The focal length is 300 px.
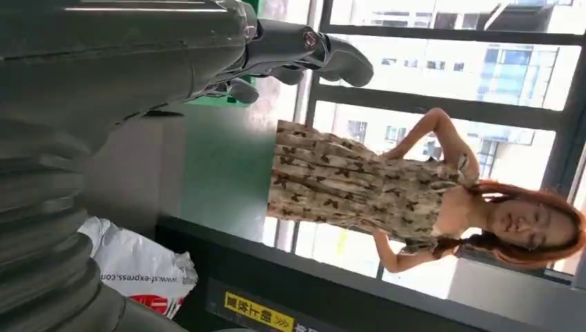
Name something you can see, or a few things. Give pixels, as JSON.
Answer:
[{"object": "person", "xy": [360, 187]}, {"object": "parcel", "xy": [138, 265]}]

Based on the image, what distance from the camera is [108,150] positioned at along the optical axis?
299 mm
